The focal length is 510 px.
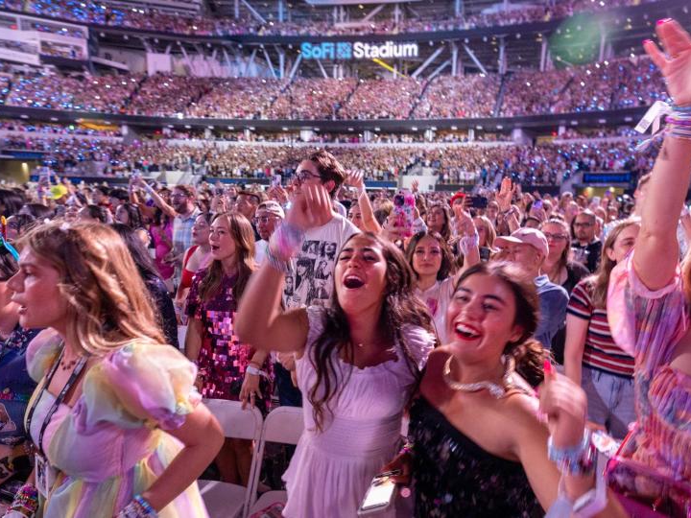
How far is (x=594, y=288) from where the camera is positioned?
2.58m

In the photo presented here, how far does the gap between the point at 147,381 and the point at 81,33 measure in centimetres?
4564

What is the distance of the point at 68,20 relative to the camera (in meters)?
38.7

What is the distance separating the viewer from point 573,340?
2601mm

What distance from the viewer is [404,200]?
194 inches

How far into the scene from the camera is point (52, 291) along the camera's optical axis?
1.71 metres

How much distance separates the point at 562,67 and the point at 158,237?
36.6 metres

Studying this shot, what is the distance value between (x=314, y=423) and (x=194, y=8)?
49.9 m

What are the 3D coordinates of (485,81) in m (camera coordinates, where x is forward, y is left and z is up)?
(35.05, -9.69, 12.30)

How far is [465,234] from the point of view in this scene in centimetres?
376

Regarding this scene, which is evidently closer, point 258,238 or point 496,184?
point 258,238

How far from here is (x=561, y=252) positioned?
3.82m

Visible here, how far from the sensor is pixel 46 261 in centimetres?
171

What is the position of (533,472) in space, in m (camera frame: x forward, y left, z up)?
(1.31, -0.49, -0.55)

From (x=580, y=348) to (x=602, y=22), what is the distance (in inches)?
1335

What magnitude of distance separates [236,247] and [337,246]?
794mm

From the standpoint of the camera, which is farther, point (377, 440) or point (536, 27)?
point (536, 27)

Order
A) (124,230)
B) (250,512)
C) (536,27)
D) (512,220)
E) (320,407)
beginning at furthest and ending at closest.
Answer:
(536,27), (512,220), (124,230), (250,512), (320,407)

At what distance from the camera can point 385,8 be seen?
43.0m

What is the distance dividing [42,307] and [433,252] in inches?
97.3

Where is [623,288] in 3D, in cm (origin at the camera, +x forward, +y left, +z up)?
(142, -79, -8)

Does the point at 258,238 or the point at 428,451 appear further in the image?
the point at 258,238

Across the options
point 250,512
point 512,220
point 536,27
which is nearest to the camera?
point 250,512
